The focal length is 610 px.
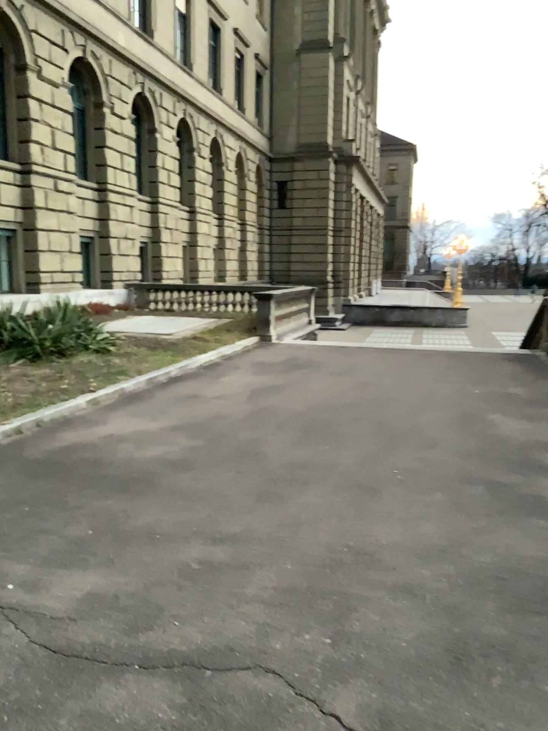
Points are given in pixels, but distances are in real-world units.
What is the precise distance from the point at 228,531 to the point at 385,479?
1.52 meters

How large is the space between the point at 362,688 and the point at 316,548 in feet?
3.80

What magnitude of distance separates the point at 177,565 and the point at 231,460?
70.0 inches

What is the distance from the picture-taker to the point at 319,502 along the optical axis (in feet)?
13.6

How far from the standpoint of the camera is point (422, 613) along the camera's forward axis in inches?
111

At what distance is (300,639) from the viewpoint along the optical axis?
8.50 feet

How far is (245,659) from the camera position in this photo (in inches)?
96.4

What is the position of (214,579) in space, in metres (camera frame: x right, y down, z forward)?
(-0.29, 1.11, 3.04)

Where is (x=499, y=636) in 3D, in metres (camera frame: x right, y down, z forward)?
(1.00, 1.23, 2.68)

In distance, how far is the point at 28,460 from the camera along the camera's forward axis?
188 inches

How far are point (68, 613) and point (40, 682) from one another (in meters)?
0.45

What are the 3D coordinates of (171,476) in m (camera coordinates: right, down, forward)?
(-0.75, 0.88, 4.46)

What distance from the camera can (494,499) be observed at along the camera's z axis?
14.0 ft

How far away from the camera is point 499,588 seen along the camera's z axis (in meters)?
3.09

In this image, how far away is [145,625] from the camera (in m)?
2.64

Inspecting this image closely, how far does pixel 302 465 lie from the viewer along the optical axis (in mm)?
4883
